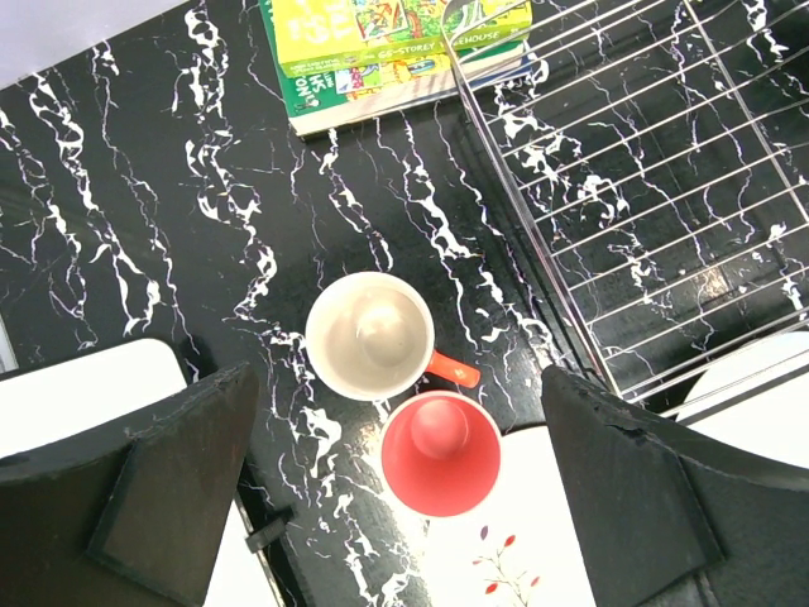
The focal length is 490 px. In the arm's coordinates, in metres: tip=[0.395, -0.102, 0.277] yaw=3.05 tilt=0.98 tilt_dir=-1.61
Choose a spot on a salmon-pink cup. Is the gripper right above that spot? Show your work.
Salmon-pink cup: at (440, 452)
Where the gripper would land: (422, 367)
Gap right in the image: about 0.011 m
Gap up in the image: about -0.068 m
Image right, in the arm's axes = (cos(yaw), sin(yaw)) = (cos(3.05), sin(3.05)) = (-0.996, 0.091)
Image up, in the arm's axes = (-sin(yaw), cos(yaw)) = (-0.091, -0.996)
Move = gap right * image right + gap up * image up = 0.011 * (-0.996, 0.091) + (-0.068) * (-0.091, -0.996) = (-0.005, 0.069) m
New position = tip + move = (0.395, -0.102) + (-0.005, 0.069) = (0.390, -0.033) m
Length of the move = sqrt((-0.005)^2 + 0.069^2) = 0.069 m
Lined up (within 0.02 m)? 0.069 >= 0.02, so no
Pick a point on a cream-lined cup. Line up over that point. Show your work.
Cream-lined cup: at (368, 335)
Where the gripper would land: (422, 367)
Gap right in the image: about -0.048 m
Gap up in the image: about 0.025 m
Image right, in the arm's axes = (cos(yaw), sin(yaw)) = (cos(3.05), sin(3.05)) = (-0.996, 0.091)
Image up, in the arm's axes = (-sin(yaw), cos(yaw)) = (-0.091, -0.996)
Move = gap right * image right + gap up * image up = -0.048 * (-0.996, 0.091) + 0.025 * (-0.091, -0.996) = (0.046, -0.029) m
New position = tip + move = (0.395, -0.102) + (0.046, -0.029) = (0.441, -0.131) m
Length of the move = sqrt(0.046^2 + (-0.029)^2) = 0.054 m
Lined up before the move (within 0.02 m)? 0.054 >= 0.02, so no
